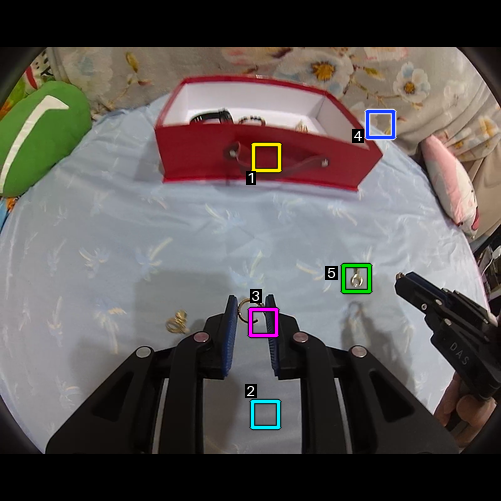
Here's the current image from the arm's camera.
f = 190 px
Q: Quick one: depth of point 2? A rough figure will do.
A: about 13cm
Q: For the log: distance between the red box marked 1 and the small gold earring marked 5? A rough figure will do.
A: about 19cm
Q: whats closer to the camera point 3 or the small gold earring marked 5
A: point 3
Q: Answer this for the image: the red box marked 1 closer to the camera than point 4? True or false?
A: true
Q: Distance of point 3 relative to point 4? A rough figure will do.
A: about 72cm
